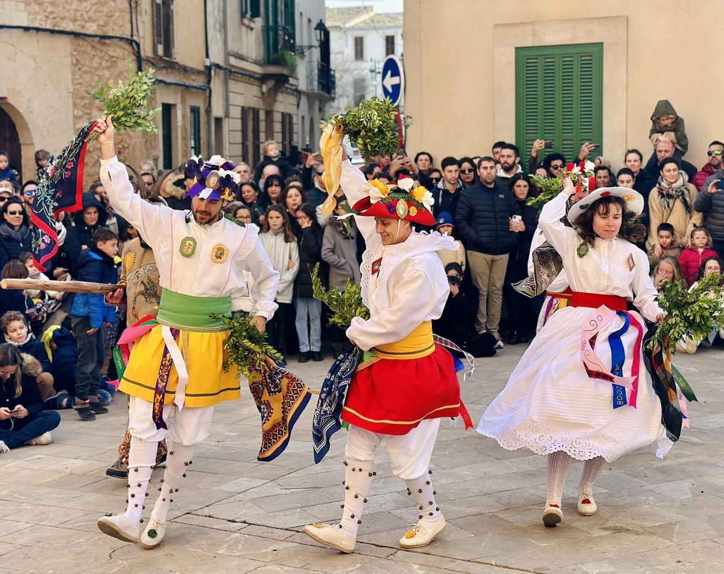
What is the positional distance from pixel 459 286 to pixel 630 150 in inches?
107

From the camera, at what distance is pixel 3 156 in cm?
1237

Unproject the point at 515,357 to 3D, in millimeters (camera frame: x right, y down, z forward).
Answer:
(1534, 708, 10602)

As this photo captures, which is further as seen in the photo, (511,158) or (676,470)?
(511,158)

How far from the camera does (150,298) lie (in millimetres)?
6898

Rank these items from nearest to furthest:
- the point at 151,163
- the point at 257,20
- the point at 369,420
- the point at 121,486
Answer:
the point at 369,420, the point at 121,486, the point at 151,163, the point at 257,20

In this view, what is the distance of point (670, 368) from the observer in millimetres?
5879

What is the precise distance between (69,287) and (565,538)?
122 inches

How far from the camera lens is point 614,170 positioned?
495 inches

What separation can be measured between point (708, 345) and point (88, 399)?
6.18 meters

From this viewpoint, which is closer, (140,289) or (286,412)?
(286,412)

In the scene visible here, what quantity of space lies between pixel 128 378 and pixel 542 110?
8486 millimetres

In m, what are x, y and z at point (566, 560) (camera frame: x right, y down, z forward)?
(0.99, 1.32, 5.13)

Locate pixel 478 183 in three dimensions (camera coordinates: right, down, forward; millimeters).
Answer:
(1218, -1073, 11070)

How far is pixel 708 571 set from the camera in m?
4.94

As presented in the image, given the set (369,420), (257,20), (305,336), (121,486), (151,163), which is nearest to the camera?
(369,420)

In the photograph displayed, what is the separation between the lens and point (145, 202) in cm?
579

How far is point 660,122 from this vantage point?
39.5 ft

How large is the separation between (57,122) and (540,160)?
9.94 m

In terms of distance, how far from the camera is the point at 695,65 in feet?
39.9

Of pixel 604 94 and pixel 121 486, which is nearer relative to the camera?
pixel 121 486

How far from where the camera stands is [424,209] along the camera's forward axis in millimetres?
5398

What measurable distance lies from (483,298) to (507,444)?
534 cm
